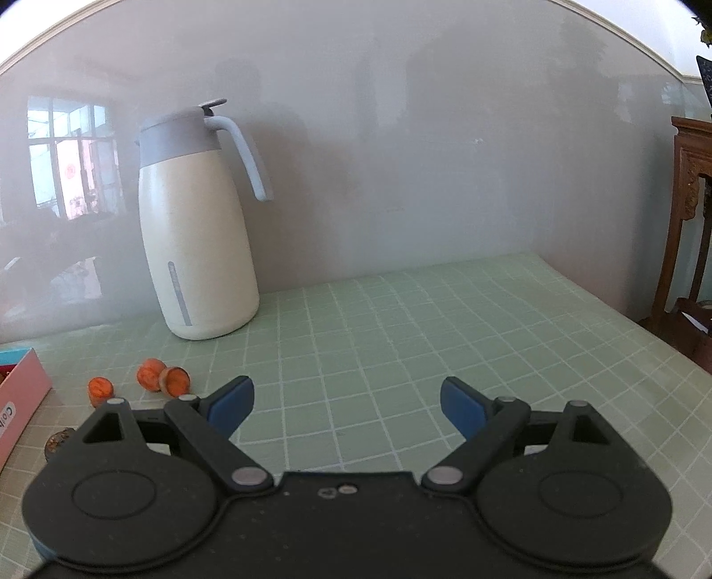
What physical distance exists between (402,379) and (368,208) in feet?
0.889

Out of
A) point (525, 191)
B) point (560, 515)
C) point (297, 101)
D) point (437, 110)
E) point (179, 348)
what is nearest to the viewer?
point (560, 515)

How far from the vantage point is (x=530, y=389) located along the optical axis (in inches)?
9.45

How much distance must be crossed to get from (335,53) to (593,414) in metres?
0.480

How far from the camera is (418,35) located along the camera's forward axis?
360 mm

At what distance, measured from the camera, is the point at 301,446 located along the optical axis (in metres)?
0.220

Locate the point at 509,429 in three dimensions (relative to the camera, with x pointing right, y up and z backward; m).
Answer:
(0.040, -0.031, -0.072)

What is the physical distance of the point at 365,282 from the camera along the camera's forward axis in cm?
46.1

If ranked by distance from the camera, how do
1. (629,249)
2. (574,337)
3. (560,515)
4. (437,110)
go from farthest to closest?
(629,249)
(437,110)
(574,337)
(560,515)

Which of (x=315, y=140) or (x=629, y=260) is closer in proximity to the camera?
(x=315, y=140)

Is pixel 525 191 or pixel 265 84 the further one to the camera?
pixel 525 191

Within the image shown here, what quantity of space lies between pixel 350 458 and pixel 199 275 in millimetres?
241

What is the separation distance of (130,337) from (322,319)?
10.47 inches

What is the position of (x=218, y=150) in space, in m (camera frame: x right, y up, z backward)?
(-0.143, 0.167, -0.314)

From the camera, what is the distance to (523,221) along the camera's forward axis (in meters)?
0.507

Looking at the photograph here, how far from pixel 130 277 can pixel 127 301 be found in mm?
42

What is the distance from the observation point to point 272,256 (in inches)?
18.17

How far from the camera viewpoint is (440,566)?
0.116ft

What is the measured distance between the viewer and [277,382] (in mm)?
286

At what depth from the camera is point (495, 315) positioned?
35.3cm

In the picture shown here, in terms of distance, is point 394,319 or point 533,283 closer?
point 394,319

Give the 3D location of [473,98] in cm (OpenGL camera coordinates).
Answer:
(18.9, 31.4, -41.3)

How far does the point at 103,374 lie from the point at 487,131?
2.060 ft
